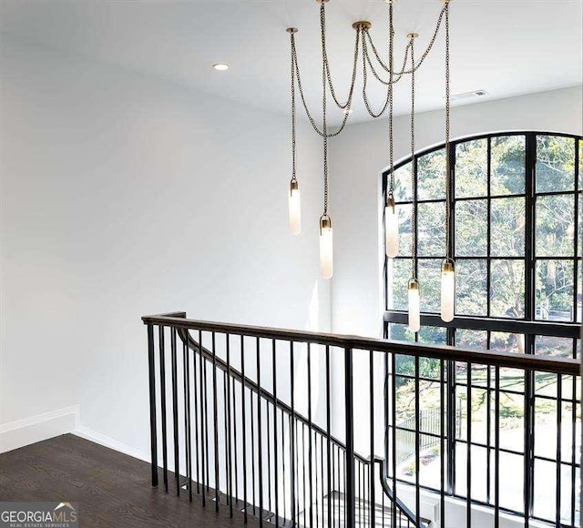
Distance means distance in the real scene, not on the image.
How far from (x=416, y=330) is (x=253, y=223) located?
2.34 m

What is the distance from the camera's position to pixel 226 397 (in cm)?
258

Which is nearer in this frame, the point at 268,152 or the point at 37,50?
the point at 37,50

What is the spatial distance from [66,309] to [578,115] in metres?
4.46

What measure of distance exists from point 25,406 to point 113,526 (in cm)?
130

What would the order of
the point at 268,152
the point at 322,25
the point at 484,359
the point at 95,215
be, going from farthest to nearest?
the point at 268,152
the point at 95,215
the point at 322,25
the point at 484,359

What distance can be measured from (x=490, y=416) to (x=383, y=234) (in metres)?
2.20

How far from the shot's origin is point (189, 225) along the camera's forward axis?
4.41 meters

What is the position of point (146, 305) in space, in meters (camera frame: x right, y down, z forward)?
(-1.13, 0.32, 4.05)

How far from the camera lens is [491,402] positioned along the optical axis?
5.35m

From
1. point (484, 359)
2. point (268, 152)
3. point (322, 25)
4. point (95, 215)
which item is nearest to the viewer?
point (484, 359)

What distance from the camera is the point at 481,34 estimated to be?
131 inches

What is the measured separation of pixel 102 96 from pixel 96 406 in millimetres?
2224

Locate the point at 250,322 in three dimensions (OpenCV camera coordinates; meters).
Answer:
(-0.39, 0.57, 5.07)

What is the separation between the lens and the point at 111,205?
3.81 metres

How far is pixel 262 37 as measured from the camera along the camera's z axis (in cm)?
334

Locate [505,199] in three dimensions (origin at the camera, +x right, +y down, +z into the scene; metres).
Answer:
(2.12, -0.64, 5.18)

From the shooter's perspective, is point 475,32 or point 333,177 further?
point 333,177

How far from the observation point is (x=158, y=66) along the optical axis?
385cm

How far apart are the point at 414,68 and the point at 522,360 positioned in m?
2.61

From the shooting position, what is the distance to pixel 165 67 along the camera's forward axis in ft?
12.7

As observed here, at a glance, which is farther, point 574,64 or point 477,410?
point 477,410

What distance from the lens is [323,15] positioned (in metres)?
2.98
